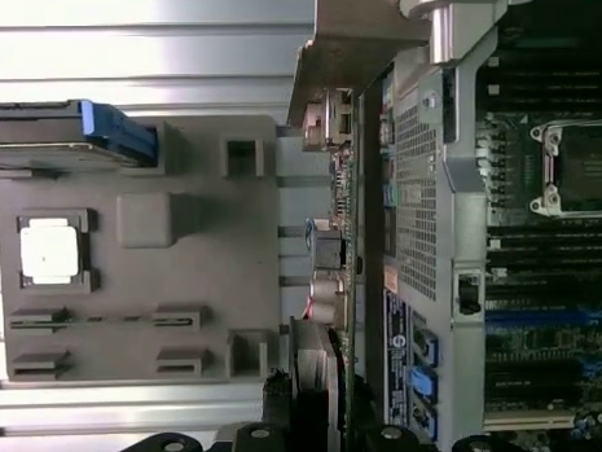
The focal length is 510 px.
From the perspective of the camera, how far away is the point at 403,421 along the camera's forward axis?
0.402 meters

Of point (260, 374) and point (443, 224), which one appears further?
point (260, 374)

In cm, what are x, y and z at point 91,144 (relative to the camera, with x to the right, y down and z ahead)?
(-10.4, -4.0, 25.1)

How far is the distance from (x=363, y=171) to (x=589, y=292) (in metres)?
0.203

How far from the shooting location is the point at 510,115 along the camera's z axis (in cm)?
39.2

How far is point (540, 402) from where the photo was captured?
0.404 metres

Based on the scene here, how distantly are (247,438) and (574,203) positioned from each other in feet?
1.226

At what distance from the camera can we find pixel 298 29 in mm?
403

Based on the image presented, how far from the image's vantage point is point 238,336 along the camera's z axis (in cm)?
39.7

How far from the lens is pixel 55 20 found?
396 millimetres

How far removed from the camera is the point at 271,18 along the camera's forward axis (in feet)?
1.317

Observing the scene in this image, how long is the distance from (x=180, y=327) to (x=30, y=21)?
26.7cm

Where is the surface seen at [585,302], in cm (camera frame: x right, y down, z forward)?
(22.5, 6.0, 40.2)

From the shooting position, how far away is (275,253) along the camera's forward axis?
0.405 meters

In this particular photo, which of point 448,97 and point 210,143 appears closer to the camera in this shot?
point 448,97

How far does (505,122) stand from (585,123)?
0.063 meters

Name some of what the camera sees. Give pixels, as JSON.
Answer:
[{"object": "gpu", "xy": [335, 213]}]

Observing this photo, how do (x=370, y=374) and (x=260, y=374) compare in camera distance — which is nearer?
(x=260, y=374)
